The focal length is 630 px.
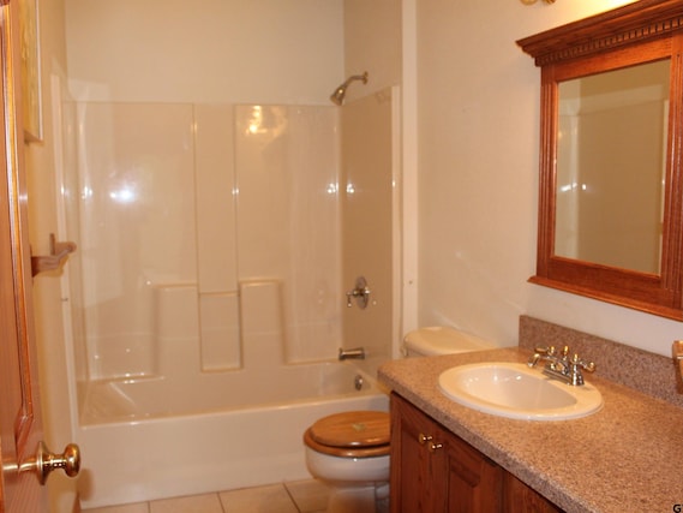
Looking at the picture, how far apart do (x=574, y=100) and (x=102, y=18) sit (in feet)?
8.53

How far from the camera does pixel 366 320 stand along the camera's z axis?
345cm

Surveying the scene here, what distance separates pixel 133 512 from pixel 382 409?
123 centimetres

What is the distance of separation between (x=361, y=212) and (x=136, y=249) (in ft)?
4.20

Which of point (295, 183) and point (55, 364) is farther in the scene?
point (295, 183)

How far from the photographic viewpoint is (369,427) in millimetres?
2489

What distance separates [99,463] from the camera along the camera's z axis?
285 centimetres

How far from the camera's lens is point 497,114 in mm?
2269

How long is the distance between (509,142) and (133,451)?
6.88 ft

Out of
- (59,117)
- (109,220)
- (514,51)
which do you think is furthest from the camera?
(109,220)

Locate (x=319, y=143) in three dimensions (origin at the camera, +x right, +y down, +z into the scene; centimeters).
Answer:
(-13, -68, 381)

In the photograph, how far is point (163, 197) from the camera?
11.7 ft

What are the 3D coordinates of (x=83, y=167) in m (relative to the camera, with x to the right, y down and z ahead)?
(-1.41, -0.48, 3.43)

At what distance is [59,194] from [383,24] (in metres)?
1.73

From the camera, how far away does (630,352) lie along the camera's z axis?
5.55 ft

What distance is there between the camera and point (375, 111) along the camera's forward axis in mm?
3170

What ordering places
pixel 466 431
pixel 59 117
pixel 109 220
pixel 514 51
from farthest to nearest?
pixel 109 220 → pixel 59 117 → pixel 514 51 → pixel 466 431

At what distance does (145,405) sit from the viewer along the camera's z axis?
137 inches

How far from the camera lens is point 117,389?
344 cm

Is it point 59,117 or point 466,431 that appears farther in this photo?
point 59,117

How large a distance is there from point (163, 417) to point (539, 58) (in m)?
2.18

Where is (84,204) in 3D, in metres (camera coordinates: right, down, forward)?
(-1.40, -0.28, 3.45)

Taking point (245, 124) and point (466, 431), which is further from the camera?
point (245, 124)
